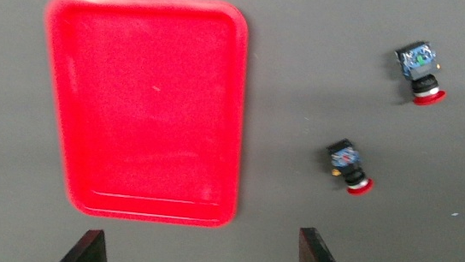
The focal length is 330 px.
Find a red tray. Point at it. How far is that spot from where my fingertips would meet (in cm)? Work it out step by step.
Where the fingertips would meet: at (204, 250), depth ≈ 16.4 cm
Red tray: at (149, 69), depth ≈ 47.1 cm
Forward = object depth - fingertip depth = 47.1 - 16.4 = 30.7 cm
Right of the fingertips ≈ -9.7 cm
Down from the fingertips ≈ -14.1 cm
Straight-line distance = √(forward² + right² + down²) = √(30.7² + (-9.7)² + (-14.1)²) = 35.1 cm
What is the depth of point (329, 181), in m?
0.51
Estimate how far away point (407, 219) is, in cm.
51.5
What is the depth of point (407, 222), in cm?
51.7
